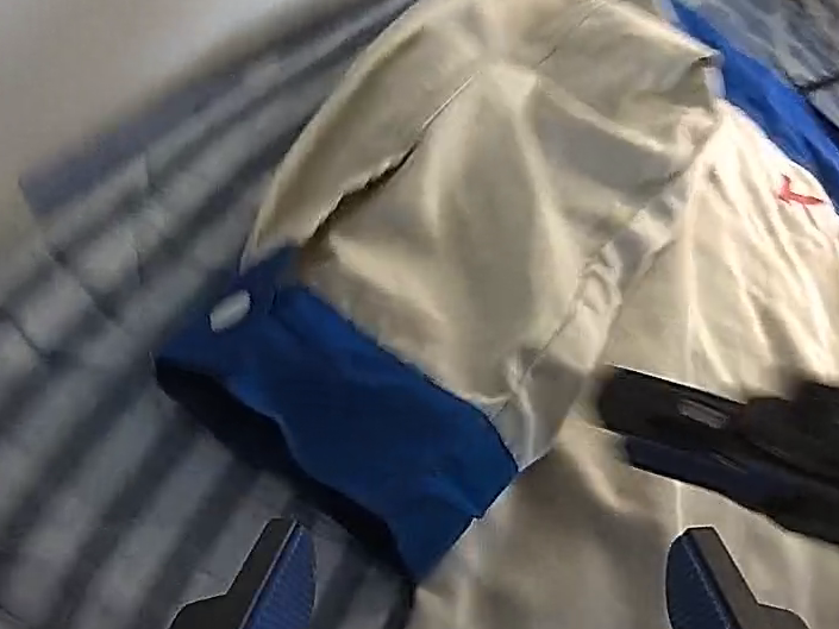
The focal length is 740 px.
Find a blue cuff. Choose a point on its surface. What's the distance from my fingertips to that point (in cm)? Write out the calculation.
Where the fingertips would meet: pixel (478, 546), depth ~ 13.1 cm
Blue cuff: pixel (371, 429), depth ~ 22.6 cm
Forward = object depth - fingertip depth = 22.6 - 13.1 = 9.5 cm
Right of the fingertips ~ -3.3 cm
Down from the fingertips ~ -1.2 cm
Straight-line distance = sqrt(forward**2 + right**2 + down**2) = sqrt(9.5**2 + (-3.3)**2 + (-1.2)**2) = 10.1 cm
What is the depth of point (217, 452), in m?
0.213
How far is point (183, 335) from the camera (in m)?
0.219
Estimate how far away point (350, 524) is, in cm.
22.1
